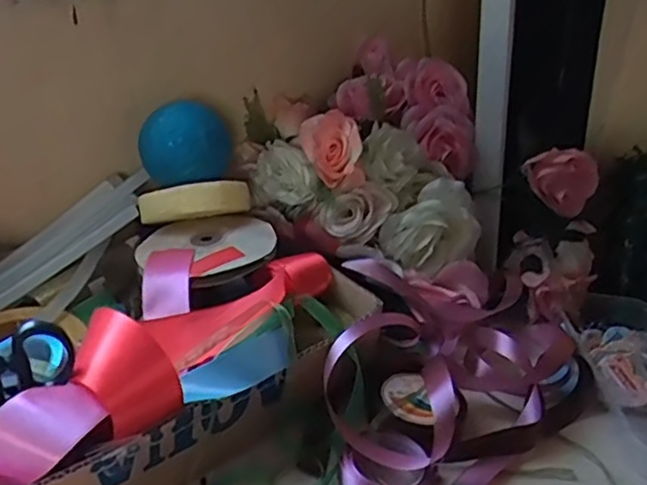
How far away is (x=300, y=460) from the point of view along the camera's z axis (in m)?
0.448

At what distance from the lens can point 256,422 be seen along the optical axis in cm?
44.2

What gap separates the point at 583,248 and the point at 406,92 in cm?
27.6

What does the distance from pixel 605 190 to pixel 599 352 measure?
56.8 centimetres

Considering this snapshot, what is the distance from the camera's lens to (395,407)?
0.485 metres

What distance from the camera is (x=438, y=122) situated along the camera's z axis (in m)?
0.735

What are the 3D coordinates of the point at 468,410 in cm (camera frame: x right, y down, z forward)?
(11.2, 13.1, 50.4)

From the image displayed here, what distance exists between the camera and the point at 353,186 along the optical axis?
620 millimetres

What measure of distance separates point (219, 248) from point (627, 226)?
0.661 metres

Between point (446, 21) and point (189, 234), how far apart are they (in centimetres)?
42.9

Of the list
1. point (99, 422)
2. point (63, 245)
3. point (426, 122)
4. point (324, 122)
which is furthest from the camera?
point (426, 122)

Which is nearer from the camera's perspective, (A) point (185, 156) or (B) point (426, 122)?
(A) point (185, 156)

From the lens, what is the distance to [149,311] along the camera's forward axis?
0.497m

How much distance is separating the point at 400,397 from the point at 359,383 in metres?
0.037

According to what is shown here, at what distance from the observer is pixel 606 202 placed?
1.076 metres

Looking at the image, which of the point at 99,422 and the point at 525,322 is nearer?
the point at 99,422

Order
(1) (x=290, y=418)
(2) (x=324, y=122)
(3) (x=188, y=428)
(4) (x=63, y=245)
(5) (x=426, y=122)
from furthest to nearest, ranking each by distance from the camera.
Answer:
(5) (x=426, y=122) → (2) (x=324, y=122) → (4) (x=63, y=245) → (1) (x=290, y=418) → (3) (x=188, y=428)

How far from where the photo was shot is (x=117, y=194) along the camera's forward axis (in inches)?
23.36

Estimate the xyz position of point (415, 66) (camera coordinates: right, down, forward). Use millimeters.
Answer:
(109, -208, 768)

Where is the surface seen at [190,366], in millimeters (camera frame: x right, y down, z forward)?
(-93, 87, 456)

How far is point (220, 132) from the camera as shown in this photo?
593mm

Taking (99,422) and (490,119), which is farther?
(490,119)

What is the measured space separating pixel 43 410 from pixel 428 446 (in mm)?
249
